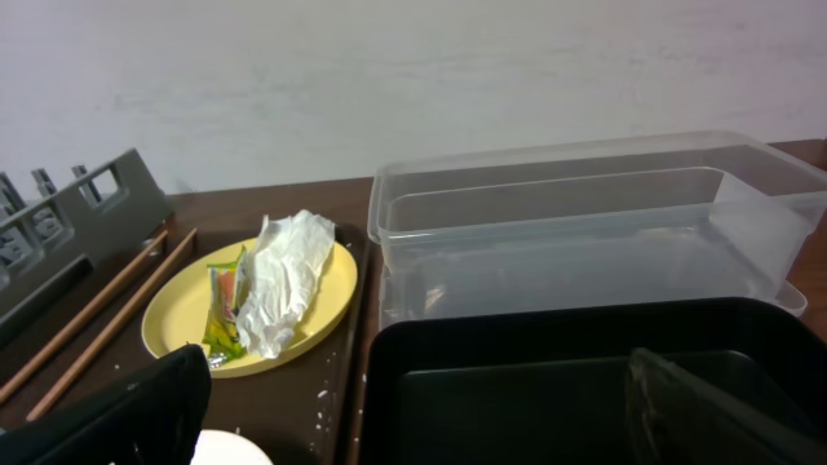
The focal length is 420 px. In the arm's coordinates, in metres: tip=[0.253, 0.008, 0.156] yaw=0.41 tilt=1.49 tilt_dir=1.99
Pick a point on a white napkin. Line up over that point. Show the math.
White napkin: at (288, 256)
Where the gripper would land: below the image
Offset right in the image ≈ -0.133 m
Offset up in the image ≈ 0.265 m
Image right, in the arm's axes = (cos(yaw), sin(yaw)) = (cos(0.41), sin(0.41)) = (0.917, 0.399)
Image up, in the arm's axes = (-sin(yaw), cos(yaw)) = (-0.399, 0.917)
Move = offset right × image right + offset up × image up = -0.133 × (0.917, 0.399) + 0.265 × (-0.399, 0.917) = (-0.228, 0.190) m
New position = tip + move = (0.253, 0.008) + (-0.228, 0.190) = (0.025, 0.198) m
Length of the move = √((-0.228)² + 0.190²) = 0.297 m
Lined up before the move (within 0.02 m)? 0.297 ≥ 0.02, so no
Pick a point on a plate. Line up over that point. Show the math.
Plate: at (173, 324)
Where the gripper would land: below the image
Offset right in the image ≈ -0.230 m
Offset up in the image ≈ 0.211 m
Image right, in the arm's axes = (cos(yaw), sin(yaw)) = (cos(0.41), sin(0.41)) = (0.917, 0.399)
Image up, in the arm's axes = (-sin(yaw), cos(yaw)) = (-0.399, 0.917)
Move = offset right × image right + offset up × image up = -0.230 × (0.917, 0.399) + 0.211 × (-0.399, 0.917) = (-0.295, 0.102) m
New position = tip + move = (0.253, 0.008) + (-0.295, 0.102) = (-0.042, 0.110) m
Length of the move = √((-0.295)² + 0.102²) = 0.312 m
Lined up before the move (within 0.02 m)? 0.312 ≥ 0.02, so no
